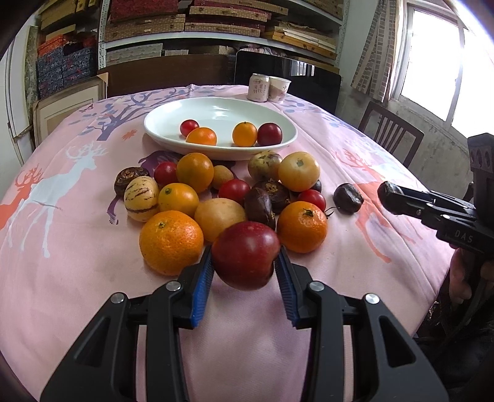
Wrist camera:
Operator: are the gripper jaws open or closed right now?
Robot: The gripper jaws are open.
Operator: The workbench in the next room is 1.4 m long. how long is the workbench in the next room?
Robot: The workbench in the next room is 1.4 m long.
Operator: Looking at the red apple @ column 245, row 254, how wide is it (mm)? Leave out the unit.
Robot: 35
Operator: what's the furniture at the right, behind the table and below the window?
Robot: It's a dark chair with a slatted back.
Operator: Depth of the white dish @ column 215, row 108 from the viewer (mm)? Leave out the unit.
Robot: 375
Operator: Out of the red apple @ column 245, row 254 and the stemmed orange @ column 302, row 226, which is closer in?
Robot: red apple
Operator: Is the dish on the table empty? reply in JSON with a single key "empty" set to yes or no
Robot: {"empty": "no"}
